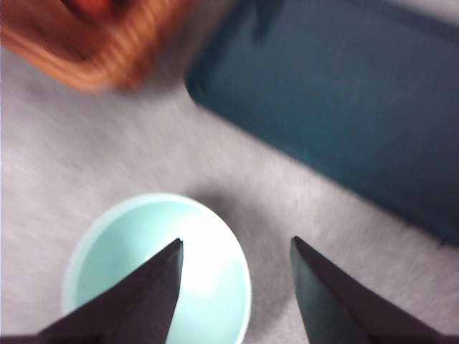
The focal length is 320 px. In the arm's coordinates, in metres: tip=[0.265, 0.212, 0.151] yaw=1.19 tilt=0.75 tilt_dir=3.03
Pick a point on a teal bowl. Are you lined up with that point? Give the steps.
Teal bowl: pixel (212, 309)
Going straight down, the gripper lands at: (276, 267)
Offset right in the image ≈ -0.047 m
Offset up in the image ≈ -0.030 m
Image right, in the arm's axes = (cos(yaw), sin(yaw)) = (cos(1.19), sin(1.19)) = (0.372, 0.928)
Image up, in the arm's axes = (-sin(yaw), cos(yaw)) = (-0.928, 0.372)
Move = offset right · image right + offset up · image up = -0.047 · (0.372, 0.928) + (-0.030) · (-0.928, 0.372) = (0.010, -0.055) m
Target = tip + move = (0.265, 0.212) + (0.010, -0.055) = (0.275, 0.157) m
Distance to move = √(0.010² + (-0.055)²) = 0.056 m
Lined up (within 0.02 m)? 0.056 ≥ 0.02, so no
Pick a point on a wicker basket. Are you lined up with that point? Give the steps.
Wicker basket: pixel (93, 57)
Going straight down, the gripper lands at: (276, 267)
Offset right in the image ≈ -0.167 m
Offset up in the image ≈ 0.195 m
Image right, in the arm's axes = (cos(yaw), sin(yaw)) = (cos(1.19), sin(1.19)) = (0.372, 0.928)
Image up, in the arm's axes = (-sin(yaw), cos(yaw)) = (-0.928, 0.372)
Move = offset right · image right + offset up · image up = -0.167 · (0.372, 0.928) + 0.195 · (-0.928, 0.372) = (-0.243, -0.082) m
Target = tip + move = (0.265, 0.212) + (-0.243, -0.082) = (0.022, 0.130) m
Distance to move = √((-0.243)² + (-0.082)²) = 0.256 m
Lined up (within 0.02 m)? 0.256 ≥ 0.02, so no
